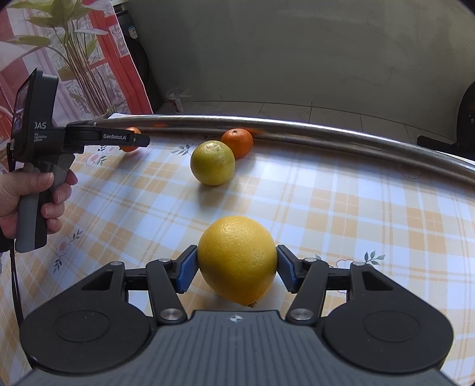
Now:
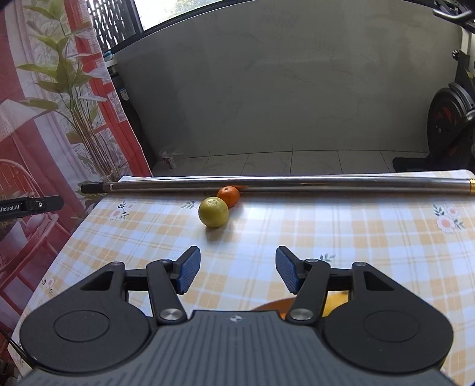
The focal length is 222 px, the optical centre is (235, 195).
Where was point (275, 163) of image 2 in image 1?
[291, 116]
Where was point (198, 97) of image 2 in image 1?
[213, 38]
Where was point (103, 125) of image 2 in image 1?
[101, 59]
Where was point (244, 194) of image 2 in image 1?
[258, 141]
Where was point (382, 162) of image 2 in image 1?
[406, 136]
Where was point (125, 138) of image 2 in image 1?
[125, 75]
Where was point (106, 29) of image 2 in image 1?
out of view
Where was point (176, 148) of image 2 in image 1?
[185, 90]
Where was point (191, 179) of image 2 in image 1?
[188, 116]
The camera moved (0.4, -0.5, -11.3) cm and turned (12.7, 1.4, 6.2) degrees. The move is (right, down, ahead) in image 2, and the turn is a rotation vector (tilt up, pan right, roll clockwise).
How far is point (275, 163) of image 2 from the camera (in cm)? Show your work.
In image 1: (291, 116)
Lens distortion: too large to triangulate
Estimated depth ~ 135.5 cm
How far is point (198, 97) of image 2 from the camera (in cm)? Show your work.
In image 1: (213, 38)
Lens distortion: too large to triangulate
Estimated depth ~ 133.5 cm
